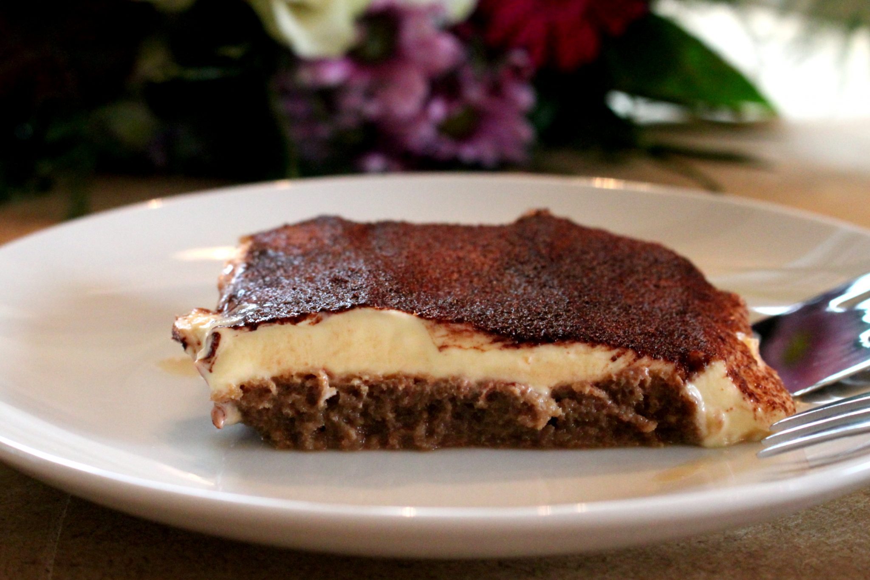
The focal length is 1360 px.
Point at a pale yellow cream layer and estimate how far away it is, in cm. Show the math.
Location: (441, 360)
Opposite edges: (176, 325), (776, 417)
Size in pixels = √((776 - 176)² + (417 - 325)²) = 607 px
Physical size ≈ 11.2 cm
Depth = focal length × physical size / size in pixels = 1360 × 11.2 / 607 = 25.1 cm
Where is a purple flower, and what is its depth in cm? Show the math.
Location: (473, 117)
Opposite edges: (394, 145), (533, 95)
Size in pixels = √((533 - 394)² + (145 - 95)²) = 148 px
Physical size ≈ 4.8 cm
Depth = focal length × physical size / size in pixels = 1360 × 4.8 / 148 = 44.1 cm
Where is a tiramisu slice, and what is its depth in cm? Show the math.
Location: (478, 342)
Opposite edges: (177, 324), (773, 372)
Size in pixels = √((773 - 177)² + (372 - 324)²) = 598 px
Physical size ≈ 11.1 cm
Depth = focal length × physical size / size in pixels = 1360 × 11.1 / 598 = 25.2 cm
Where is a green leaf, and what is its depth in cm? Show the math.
Location: (677, 69)
Opposite edges: (609, 43), (772, 108)
Size in pixels = √((772 - 609)² + (108 - 43)²) = 175 px
Physical size ≈ 5.8 cm
Depth = focal length × physical size / size in pixels = 1360 × 5.8 / 175 = 45.1 cm
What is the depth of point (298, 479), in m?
0.240
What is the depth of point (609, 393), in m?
0.252
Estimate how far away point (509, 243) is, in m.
0.288
